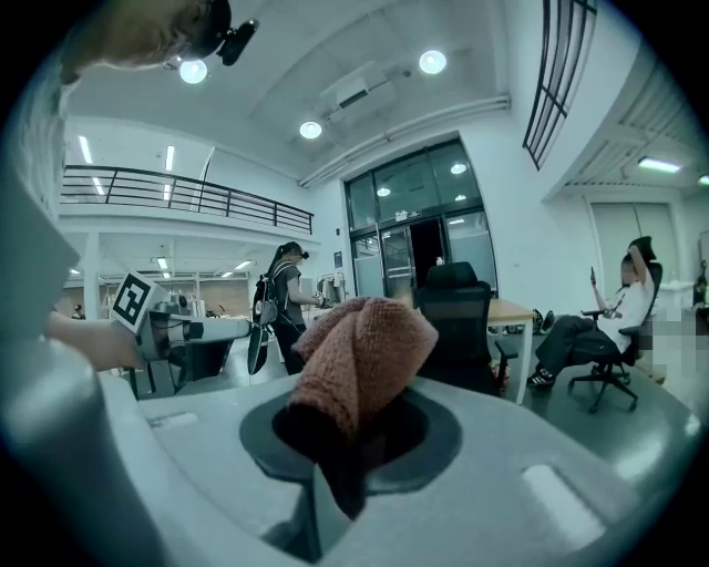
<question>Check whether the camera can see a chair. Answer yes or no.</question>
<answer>yes</answer>
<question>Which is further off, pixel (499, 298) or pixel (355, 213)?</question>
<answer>pixel (355, 213)</answer>
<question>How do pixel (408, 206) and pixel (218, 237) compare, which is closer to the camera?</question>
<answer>pixel (218, 237)</answer>
